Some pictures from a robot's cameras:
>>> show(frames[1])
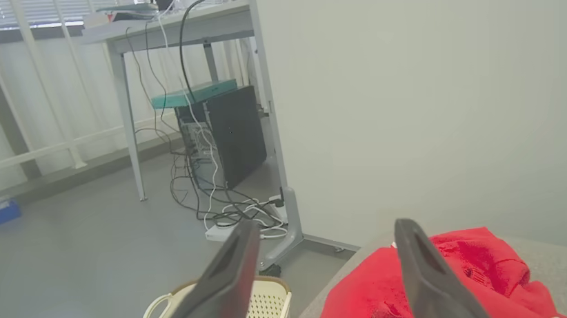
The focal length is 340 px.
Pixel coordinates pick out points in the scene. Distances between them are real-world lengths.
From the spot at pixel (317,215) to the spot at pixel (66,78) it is 64.0 inches.
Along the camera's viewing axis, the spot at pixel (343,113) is 31.1 inches out.
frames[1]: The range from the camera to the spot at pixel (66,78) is 75.3 inches.
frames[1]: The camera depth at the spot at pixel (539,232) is 23.6 inches.
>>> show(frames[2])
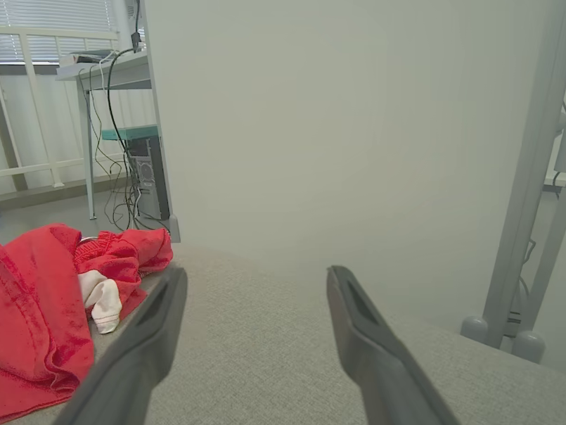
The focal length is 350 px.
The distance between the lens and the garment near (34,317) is 11.7 inches.
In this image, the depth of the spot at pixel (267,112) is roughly 30.3 inches.
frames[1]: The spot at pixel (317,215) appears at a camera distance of 37.5 inches.
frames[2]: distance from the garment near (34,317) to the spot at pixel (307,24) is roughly 24.7 inches
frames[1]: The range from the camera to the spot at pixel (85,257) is 48.9 inches.
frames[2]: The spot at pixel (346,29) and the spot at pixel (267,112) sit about 8.9 inches from each other.
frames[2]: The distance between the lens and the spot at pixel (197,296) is 15.3 inches.
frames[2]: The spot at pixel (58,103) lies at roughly 81.5 inches from the camera.
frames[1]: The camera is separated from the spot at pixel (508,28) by 21.6 inches.
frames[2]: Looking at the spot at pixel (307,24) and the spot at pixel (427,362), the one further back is the spot at pixel (307,24).
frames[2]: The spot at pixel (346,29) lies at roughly 24.2 inches from the camera.
